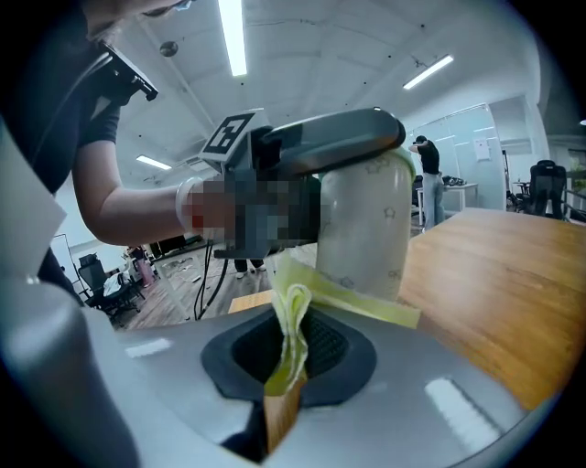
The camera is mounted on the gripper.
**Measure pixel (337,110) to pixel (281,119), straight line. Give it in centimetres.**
186.2 centimetres

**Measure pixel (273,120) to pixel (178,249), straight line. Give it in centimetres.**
447.8 centimetres

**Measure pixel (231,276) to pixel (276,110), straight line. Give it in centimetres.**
445.4 centimetres

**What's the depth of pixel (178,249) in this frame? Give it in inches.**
47.0 inches

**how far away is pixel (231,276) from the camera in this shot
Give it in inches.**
89.4 inches

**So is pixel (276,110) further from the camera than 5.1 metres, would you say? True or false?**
false

